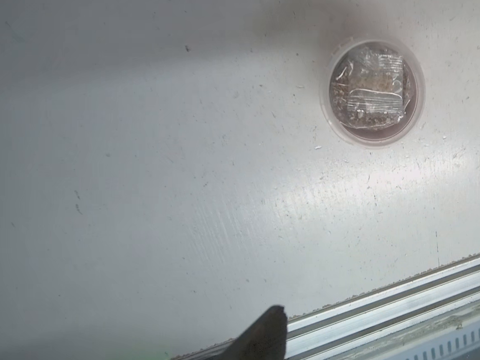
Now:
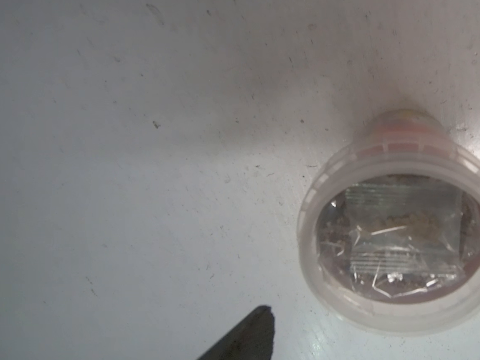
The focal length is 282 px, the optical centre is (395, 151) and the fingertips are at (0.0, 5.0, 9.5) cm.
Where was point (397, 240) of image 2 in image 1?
[371, 91]
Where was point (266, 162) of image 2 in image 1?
[268, 82]
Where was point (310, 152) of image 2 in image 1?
[300, 77]
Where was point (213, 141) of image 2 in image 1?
[231, 65]
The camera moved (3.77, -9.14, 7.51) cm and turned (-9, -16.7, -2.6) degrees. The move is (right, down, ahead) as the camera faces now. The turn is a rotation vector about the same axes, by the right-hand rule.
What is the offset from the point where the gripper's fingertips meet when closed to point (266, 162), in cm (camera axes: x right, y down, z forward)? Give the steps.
Match in image 1: (268, 82)
Lens distortion: small
With the camera's turn undone = (268, 82) rotated by (9, 16.7, 2.6) degrees = (358, 37)
Parallax in y = 37 - 162 = -125 px
Pixels from centre = 37 - 151 = -114 px
Depth = (focal length × move down - pixels from centre × move ahead) / parallax = (282 × (-9.14) - (-114) × 7.51) / (-125) = (-2577.48 - (-856.14)) / (-125) = -1721.34 / (-125) = 13.8 cm
Right of the camera = (x - centre x) × depth / focal length = (266 - 395) × 13.8 / 282 = -6.3 cm
Down from the camera = (y - centre y) × depth / focal length = (162 - 151) × 13.8 / 282 = 0.5 cm
From the fingertips = (right, down, depth) - fingertips = (-6.3, 0.5, 13.8) - (0.0, 5.0, 9.5) = (-6.3, -4.5, 4.3) cm
If I closed now, would that point be between the fingertips? no
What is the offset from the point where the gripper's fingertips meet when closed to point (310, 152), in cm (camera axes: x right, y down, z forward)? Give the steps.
Match in image 1: (300, 77)
Lens distortion: small
With the camera's turn undone = (300, 77) rotated by (9, 16.7, 2.6) degrees = (387, 30)
Parallax in y = 30 - 152 = -122 px
Pixels from centre = 30 - 151 = -121 px
Depth = (focal length × move down - pixels from centre × move ahead) / parallax = (282 × (-9.14) - (-121) × 7.51) / (-122) = (-2577.48 - (-908.71)) / (-122) = -1668.77 / (-122) = 13.7 cm
Right of the camera = (x - centre x) × depth / focal length = (310 - 395) × 13.7 / 282 = -4.1 cm
Down from the camera = (y - centre y) × depth / focal length = (152 - 151) × 13.7 / 282 = 0.0 cm
From the fingertips = (right, down, depth) - fingertips = (-4.1, 0.0, 13.7) - (0.0, 5.0, 9.5) = (-4.1, -5.0, 4.2) cm
If I closed now, would that point be between the fingertips? no
